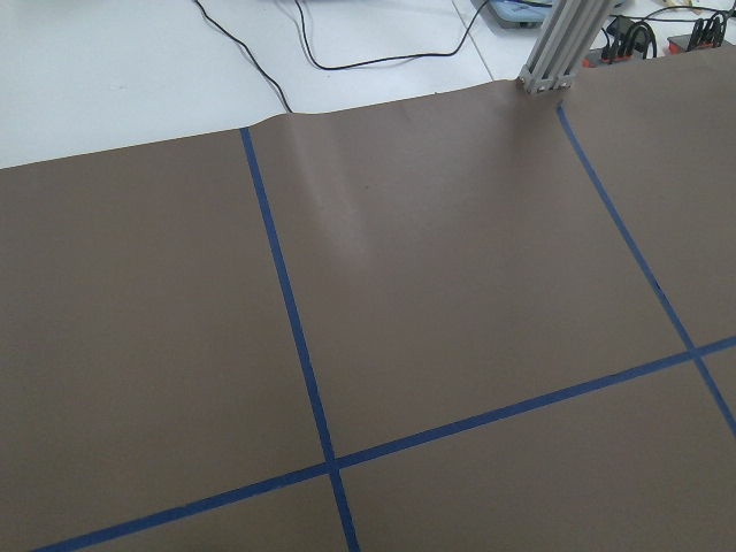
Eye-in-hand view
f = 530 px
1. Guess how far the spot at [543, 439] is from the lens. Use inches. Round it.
about 20 inches
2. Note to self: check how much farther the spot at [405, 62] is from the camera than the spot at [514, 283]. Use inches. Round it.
about 11 inches
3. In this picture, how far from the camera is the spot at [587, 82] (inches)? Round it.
about 28 inches
